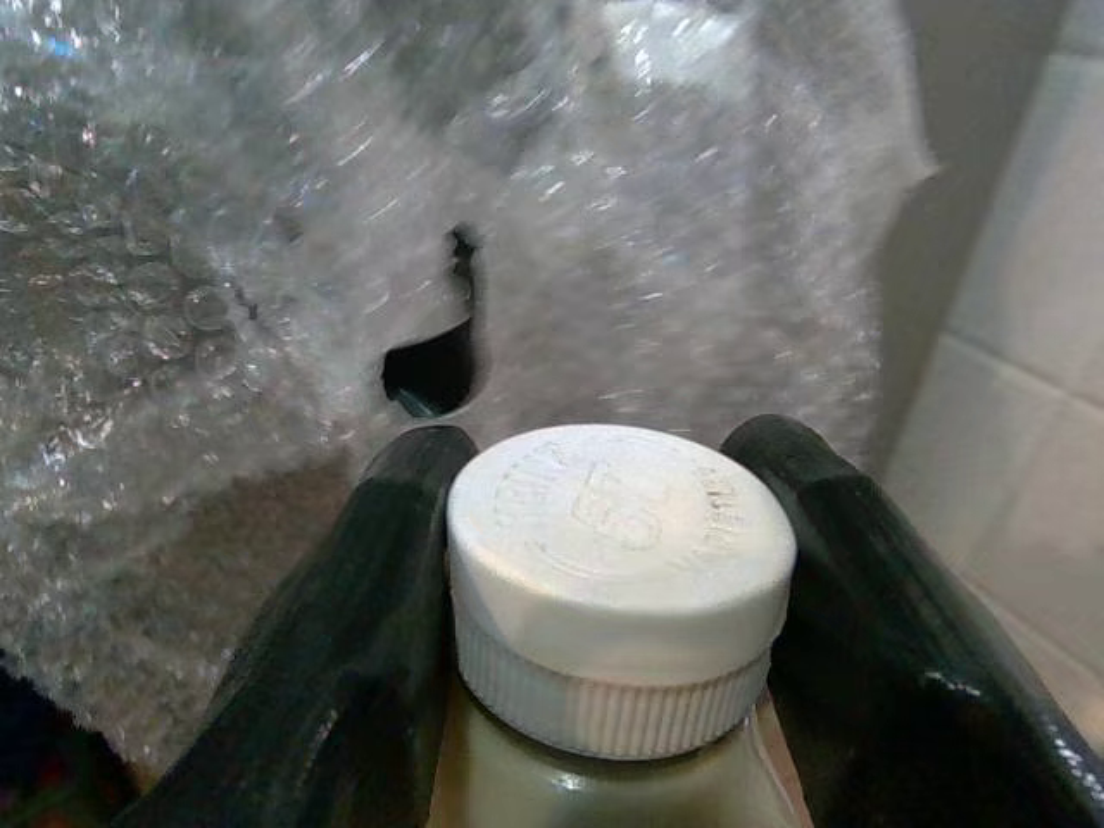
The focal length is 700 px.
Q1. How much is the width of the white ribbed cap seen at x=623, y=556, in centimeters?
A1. about 3 centimeters

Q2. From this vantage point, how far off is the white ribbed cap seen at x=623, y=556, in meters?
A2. about 0.07 meters

